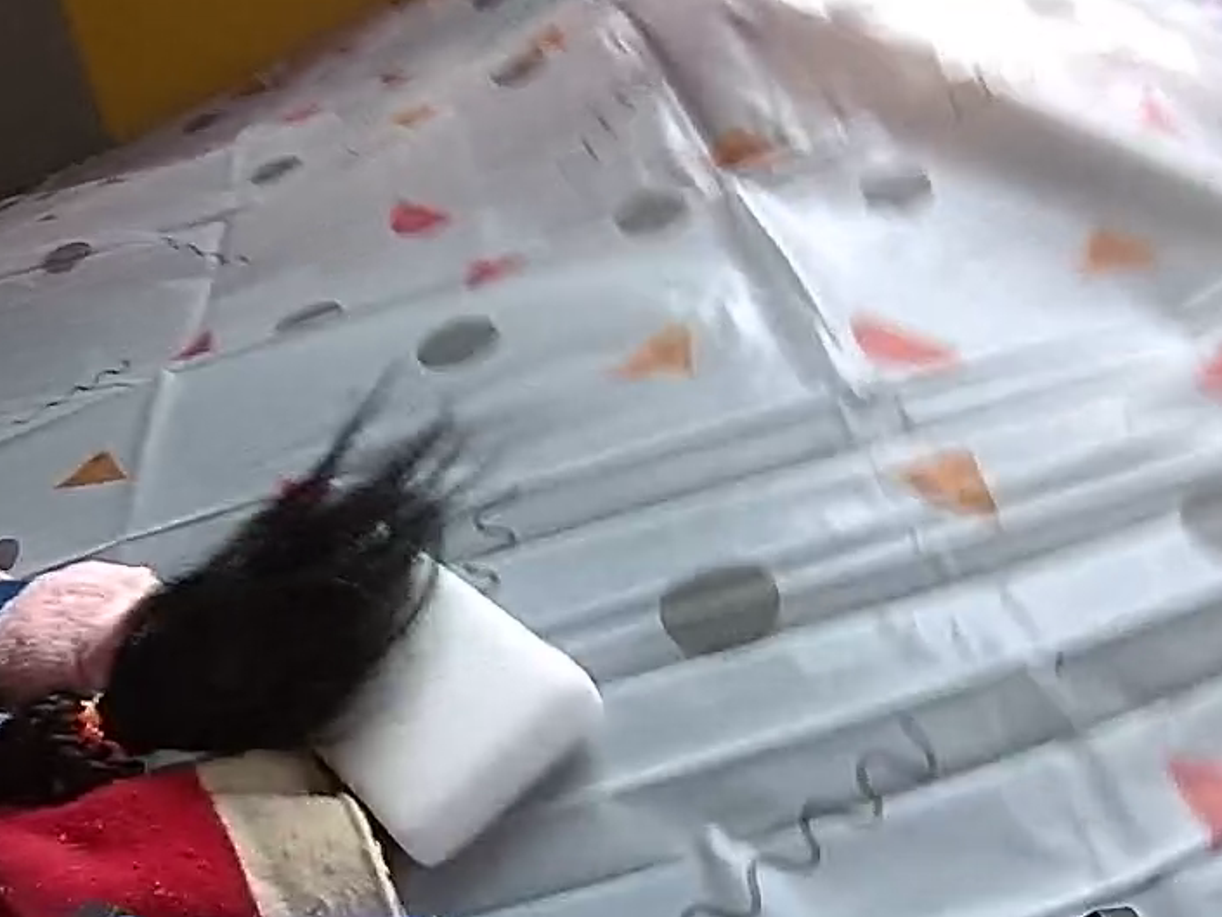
Q: If you stood facing the lens, would the pink plush be on your right compared to the white foam block at (467, 718)?
A: Yes.
Q: Sliding the pink plush straight sideways out of the frame, which way is the shorter trip, left or right?
A: Left.
Q: Should the camera swing right or left to bring the black hairpiece toward the centre of the view?
A: Left.
